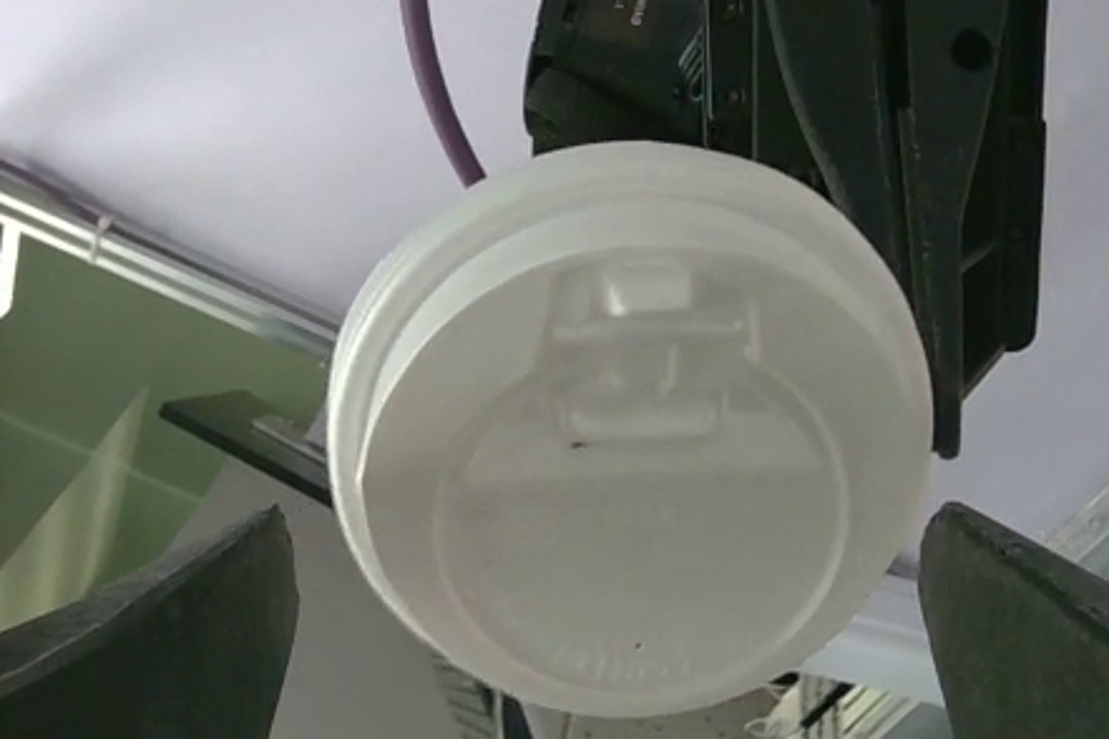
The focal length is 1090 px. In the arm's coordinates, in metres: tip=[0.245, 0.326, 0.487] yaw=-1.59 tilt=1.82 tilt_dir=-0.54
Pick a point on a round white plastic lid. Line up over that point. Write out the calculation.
Round white plastic lid: at (629, 378)
Where the gripper would land: (652, 533)
Error right in the picture: about 0.020 m, ignoring height (the point only appears left of the landing spot because of the viewpoint)
Error up in the picture: about -0.008 m, ignoring height (the point only appears above the landing spot because of the viewpoint)
Picture right, in the arm's axes = (cos(yaw), sin(yaw)) = (cos(-1.59), sin(-1.59)) = (-0.019, -1.000)
Picture up, in the arm's axes = (-sin(yaw), cos(yaw)) = (1.000, -0.019)
Move = error right * picture right + error up * picture up = 0.020 * (-0.019, -1.000) + (-0.008) * (1.000, -0.019) = (-0.008, -0.020) m
New position = tip + move = (0.245, 0.326) + (-0.008, -0.020) = (0.237, 0.306) m
Length of the move = sqrt((-0.008)^2 + (-0.020)^2) = 0.022 m
Lined up to begin with (within 0.02 m)? 0.022 >= 0.02, so no
